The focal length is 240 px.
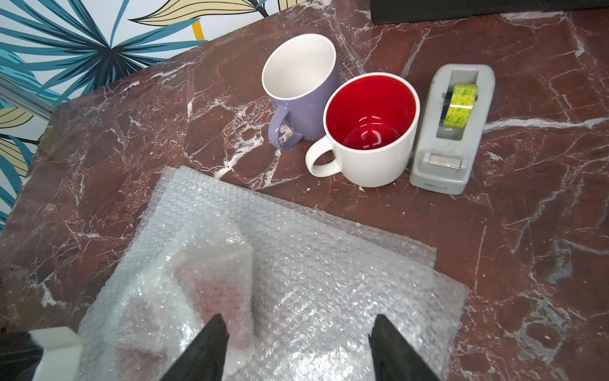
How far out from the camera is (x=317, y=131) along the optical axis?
300mm

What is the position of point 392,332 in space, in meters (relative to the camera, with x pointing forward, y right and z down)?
(0.082, 0.030, 0.046)

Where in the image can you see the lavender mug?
[304, 94]

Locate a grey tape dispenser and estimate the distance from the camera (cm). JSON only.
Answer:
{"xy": [450, 131], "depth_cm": 24.0}

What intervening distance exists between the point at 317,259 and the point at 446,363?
14.0 cm

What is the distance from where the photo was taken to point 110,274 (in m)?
0.35

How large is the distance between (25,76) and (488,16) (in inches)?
37.32

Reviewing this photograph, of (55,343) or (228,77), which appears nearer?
(55,343)

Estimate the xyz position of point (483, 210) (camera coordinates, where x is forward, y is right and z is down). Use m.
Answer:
(0.239, 0.176, 0.018)

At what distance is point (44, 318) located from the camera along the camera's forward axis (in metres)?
0.36

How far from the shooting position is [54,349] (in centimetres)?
13.3

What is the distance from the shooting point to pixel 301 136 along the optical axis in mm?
307

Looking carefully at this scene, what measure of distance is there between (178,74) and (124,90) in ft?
0.52

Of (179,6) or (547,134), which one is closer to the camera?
(547,134)

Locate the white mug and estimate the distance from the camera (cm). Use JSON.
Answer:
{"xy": [373, 163], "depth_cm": 22.3}

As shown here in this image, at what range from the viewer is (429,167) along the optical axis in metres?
0.23

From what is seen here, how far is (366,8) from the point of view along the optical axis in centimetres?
38.5

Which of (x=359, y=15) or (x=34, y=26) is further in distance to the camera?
(x=34, y=26)

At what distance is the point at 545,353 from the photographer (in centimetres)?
19.2

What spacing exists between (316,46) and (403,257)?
23.9 centimetres
